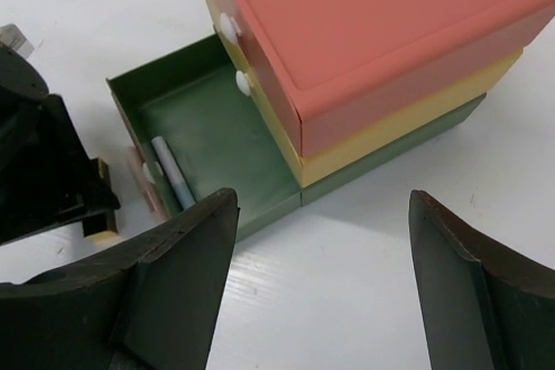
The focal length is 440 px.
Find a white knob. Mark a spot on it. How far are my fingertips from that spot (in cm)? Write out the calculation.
Where the fingertips would meet: at (321, 200), depth ≈ 14.9 cm
White knob: at (228, 24), depth ≈ 28.0 cm
Forward = object depth - fingertip depth = 28.0 - 14.9 = 13.1 cm
Right of the fingertips ≈ -6.5 cm
Down from the fingertips ≈ -9.5 cm
Total distance = √(forward² + right² + down²) = √(13.1² + (-6.5)² + (-9.5)²) = 17.4 cm
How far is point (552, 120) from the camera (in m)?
0.492
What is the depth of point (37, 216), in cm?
30.9
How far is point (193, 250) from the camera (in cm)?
10.6
